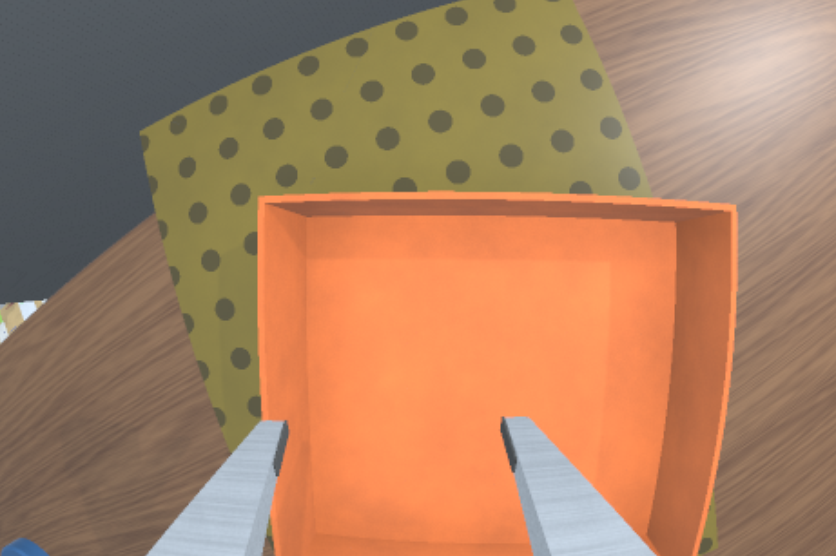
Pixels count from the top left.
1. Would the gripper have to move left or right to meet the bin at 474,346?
right
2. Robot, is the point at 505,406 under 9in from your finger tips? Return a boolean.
True
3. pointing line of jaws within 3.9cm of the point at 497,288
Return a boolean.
False
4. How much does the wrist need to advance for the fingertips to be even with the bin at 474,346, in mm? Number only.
130
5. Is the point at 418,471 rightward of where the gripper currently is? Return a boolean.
True
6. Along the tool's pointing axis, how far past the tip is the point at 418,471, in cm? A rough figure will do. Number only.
10
